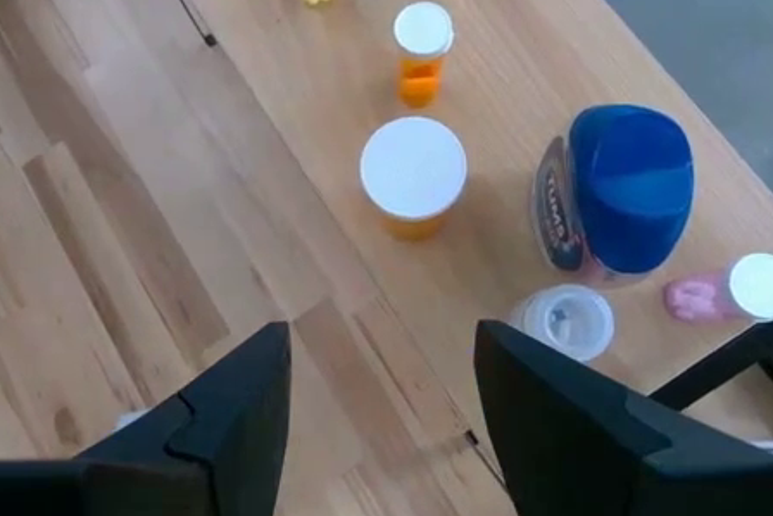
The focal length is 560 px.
**Question:** Someone directly in front of the camera, looking back at it, wants to face the white bottle at pixel 563,314. Should they turn left or right?
**Answer:** Left

**Question:** If this image were projected onto a see-through screen, is the white bottle at pixel 563,314 on the left or right for viewers on the projector's side?
**Answer:** Right

**Question:** Using the usual image convention with the origin at the top-left corner, which has a greater row index: the orange bottle at pixel 421,25 or the white bottle at pixel 563,314?
**Answer:** The white bottle

